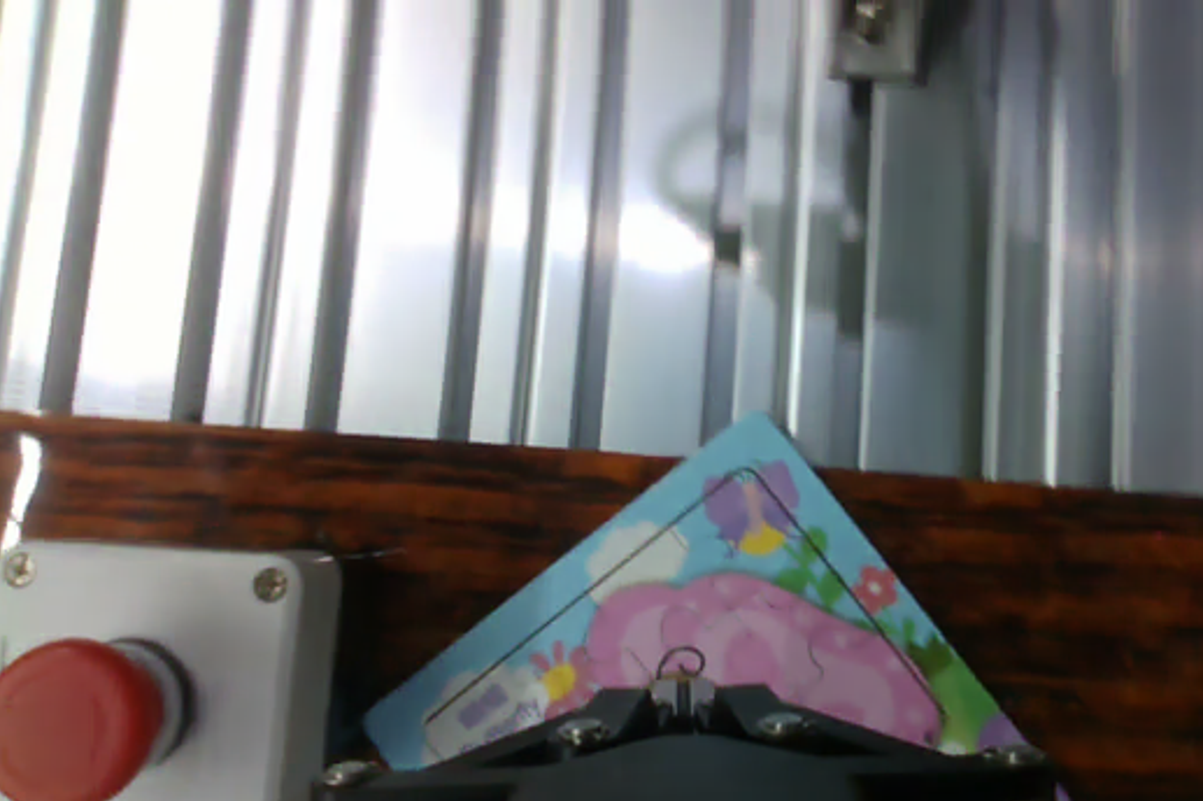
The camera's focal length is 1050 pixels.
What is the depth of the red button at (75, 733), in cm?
21.2
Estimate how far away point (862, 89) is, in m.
0.337
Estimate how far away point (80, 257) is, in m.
0.325
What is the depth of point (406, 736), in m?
0.302
